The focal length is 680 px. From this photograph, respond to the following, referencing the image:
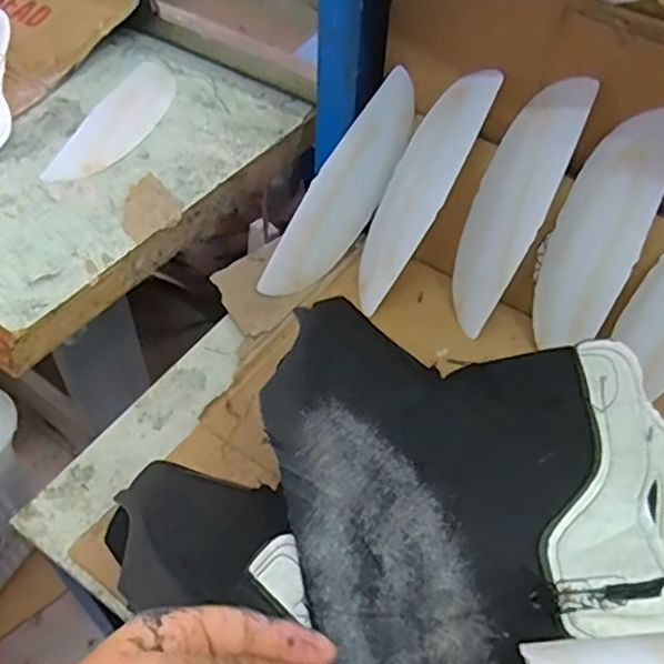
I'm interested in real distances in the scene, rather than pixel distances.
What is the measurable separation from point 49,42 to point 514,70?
535 mm

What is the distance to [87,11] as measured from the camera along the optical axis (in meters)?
0.781

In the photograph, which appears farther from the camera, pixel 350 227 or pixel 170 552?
pixel 350 227

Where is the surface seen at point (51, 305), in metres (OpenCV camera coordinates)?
(-0.223, -0.021, 0.543)

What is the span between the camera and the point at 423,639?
317 millimetres

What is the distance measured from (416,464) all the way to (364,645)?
93mm

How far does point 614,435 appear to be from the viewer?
0.367 m

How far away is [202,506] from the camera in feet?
1.404

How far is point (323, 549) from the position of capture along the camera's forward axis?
345 mm

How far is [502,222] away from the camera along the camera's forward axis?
569mm

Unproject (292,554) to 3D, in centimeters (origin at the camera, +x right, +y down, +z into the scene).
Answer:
(-2.0, 11.5, 35.3)

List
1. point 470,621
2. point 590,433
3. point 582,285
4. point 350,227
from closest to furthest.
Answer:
point 470,621 < point 590,433 < point 582,285 < point 350,227

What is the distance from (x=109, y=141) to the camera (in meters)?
0.678

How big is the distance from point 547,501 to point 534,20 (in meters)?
0.349

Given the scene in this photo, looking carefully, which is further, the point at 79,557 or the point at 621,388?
the point at 79,557

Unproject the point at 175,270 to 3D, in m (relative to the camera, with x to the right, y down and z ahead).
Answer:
(-0.298, -0.118, 1.308)

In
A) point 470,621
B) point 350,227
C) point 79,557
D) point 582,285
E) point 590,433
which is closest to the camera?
point 470,621

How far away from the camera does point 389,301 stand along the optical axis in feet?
2.030

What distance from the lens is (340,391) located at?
1.290 feet

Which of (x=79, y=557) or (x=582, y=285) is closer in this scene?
(x=79, y=557)

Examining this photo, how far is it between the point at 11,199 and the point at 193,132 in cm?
18.5

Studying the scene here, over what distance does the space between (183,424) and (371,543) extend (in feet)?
0.816

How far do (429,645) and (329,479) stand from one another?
93 mm
